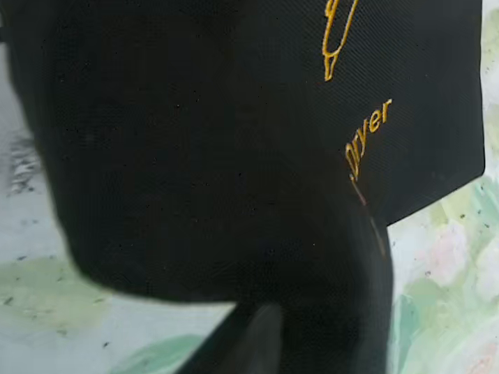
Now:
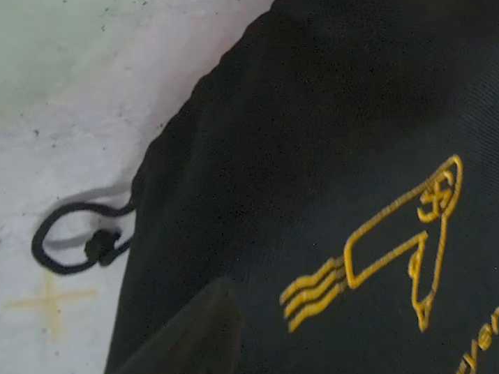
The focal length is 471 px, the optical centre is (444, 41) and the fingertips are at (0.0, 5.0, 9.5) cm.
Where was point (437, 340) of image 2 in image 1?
[337, 100]
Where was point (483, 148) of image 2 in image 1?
out of view
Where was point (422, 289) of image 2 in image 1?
[332, 38]
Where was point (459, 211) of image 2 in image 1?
out of view
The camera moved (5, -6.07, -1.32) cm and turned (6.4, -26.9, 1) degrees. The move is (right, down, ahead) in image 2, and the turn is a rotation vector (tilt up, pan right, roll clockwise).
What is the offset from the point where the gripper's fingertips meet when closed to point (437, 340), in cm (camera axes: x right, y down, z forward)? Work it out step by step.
Match in image 1: (337, 100)
Lens distortion: small, but non-square pixels can throw off triangulation
Depth ~ 16.6 cm
Right of the camera ~ -0.2 cm
Down from the camera ~ 9.9 cm
Offset = (right, down, depth) - fingertips = (-0.2, 9.9, 16.6) - (0.0, 5.0, 9.5) = (-0.2, 4.9, 7.1) cm
Would the fingertips close on that exact spot? no
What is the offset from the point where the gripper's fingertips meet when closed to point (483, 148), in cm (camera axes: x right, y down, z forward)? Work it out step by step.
Match in image 1: out of view, so can't triangulate
Depth ~ 17.6 cm
Right of the camera ~ 1.5 cm
Down from the camera ~ 3.8 cm
Offset = (right, down, depth) - fingertips = (1.5, 3.8, 17.6) - (0.0, 5.0, 9.5) = (1.5, -1.2, 8.1) cm
Would the fingertips close on that exact spot? no
